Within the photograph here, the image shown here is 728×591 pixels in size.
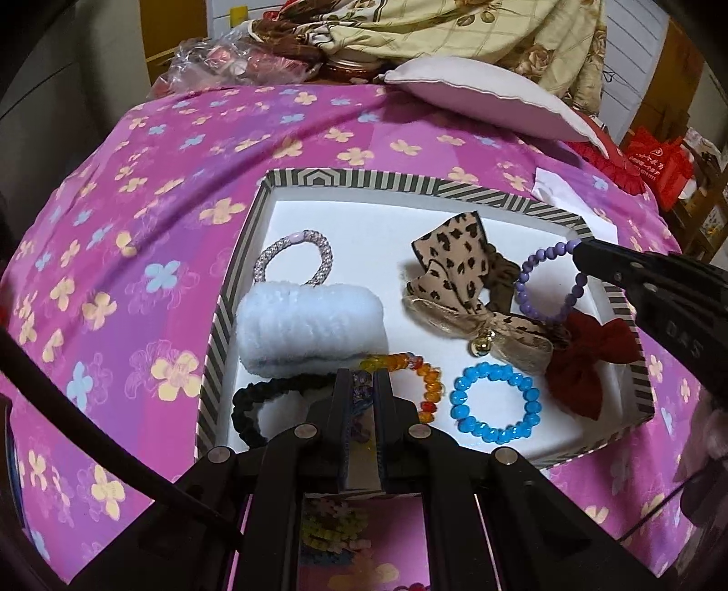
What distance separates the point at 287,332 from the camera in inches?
5.18

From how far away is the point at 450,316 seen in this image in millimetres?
168

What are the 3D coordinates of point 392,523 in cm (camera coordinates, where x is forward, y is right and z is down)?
(12.3, 1.6, 12.3)

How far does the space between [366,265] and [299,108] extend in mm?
346

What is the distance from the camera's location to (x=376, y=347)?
0.486 ft

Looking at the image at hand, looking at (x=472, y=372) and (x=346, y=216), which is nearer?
(x=472, y=372)

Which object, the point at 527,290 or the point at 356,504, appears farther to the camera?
the point at 527,290

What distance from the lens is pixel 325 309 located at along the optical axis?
14.1cm

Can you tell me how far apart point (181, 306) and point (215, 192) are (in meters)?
0.13

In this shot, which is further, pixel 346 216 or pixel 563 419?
pixel 346 216

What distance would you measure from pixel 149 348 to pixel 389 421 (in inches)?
7.13

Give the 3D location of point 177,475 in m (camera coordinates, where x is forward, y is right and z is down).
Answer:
(0.120, -0.116, 0.105)

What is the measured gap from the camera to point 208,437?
0.11 metres

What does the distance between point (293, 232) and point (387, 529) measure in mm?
221

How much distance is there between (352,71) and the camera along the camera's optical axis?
0.53 m

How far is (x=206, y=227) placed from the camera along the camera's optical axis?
217 millimetres

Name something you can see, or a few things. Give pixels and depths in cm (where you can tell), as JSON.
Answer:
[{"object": "orange bead bracelet", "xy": [421, 378]}, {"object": "striped tray", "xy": [410, 184], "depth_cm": 22.3}]

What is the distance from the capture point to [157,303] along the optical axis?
0.18 m
